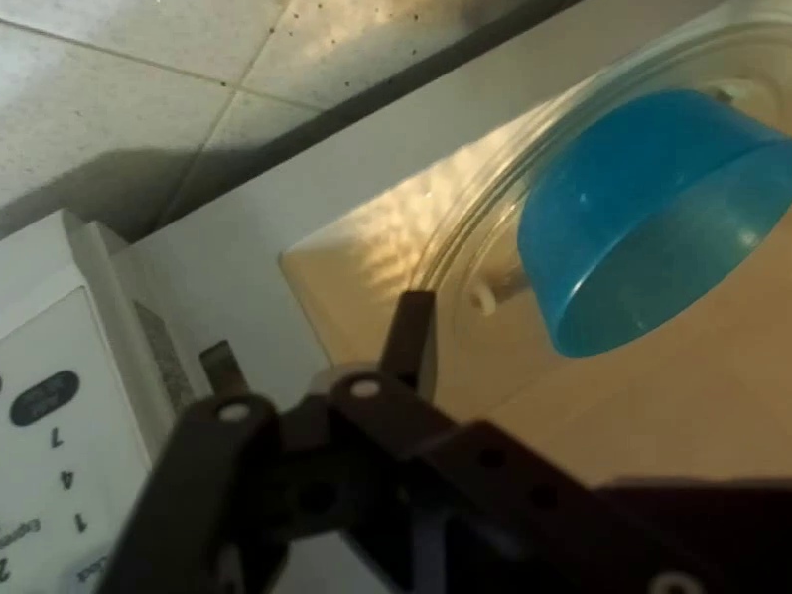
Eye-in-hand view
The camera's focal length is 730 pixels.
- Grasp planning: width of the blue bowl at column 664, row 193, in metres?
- 0.097 m
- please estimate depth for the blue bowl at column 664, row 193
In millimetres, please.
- 232 mm
